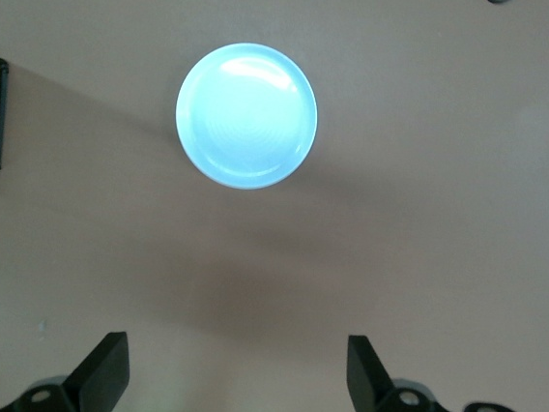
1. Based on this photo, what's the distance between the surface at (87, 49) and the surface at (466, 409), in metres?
0.548 metres
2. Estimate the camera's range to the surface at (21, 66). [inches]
19.2 inches
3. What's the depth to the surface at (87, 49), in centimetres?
48.2 centimetres
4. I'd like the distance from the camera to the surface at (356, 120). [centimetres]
50.6 centimetres
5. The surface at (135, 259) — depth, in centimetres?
56.8 centimetres
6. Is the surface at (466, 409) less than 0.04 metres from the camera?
no
